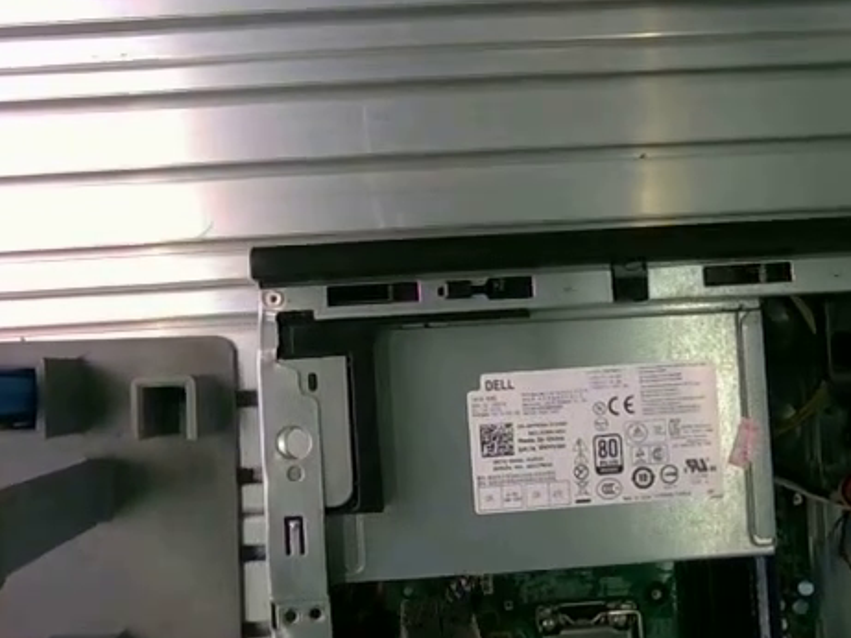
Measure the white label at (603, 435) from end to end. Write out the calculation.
True size ≈ 7.6 cm
Opposite edges: (472, 445), (718, 427)
Apparent size = √((718 - 472)² + (445 - 427)²) = 247 px
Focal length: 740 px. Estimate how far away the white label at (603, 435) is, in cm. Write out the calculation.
Depth = focal length · true size / apparent size = 740 · 7.6 / 247 = 22.8 cm
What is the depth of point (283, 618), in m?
0.207
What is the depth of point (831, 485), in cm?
35.6
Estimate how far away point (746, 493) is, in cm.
22.3
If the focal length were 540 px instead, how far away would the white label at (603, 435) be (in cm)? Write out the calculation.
Depth = focal length · true size / apparent size = 540 · 7.6 / 247 = 16.6 cm
